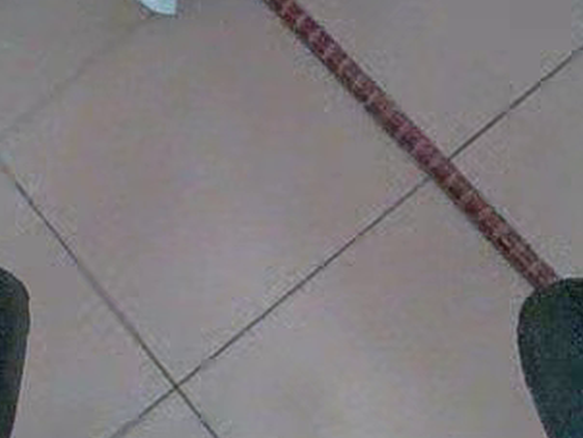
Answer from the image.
Quick one: depth of the spot at [325, 147]? Answer in millimetres. 727mm
Quick one: depth of the spot at [139, 327]? Answer in millimetres. 693mm
Quick one: depth of the spot at [95, 82]? Answer in millimetres. 742mm
Quick one: depth of the spot at [211, 327]? Answer in millimetres. 693mm
Quick one: depth of the spot at [114, 10]? Answer in millimetres. 754mm
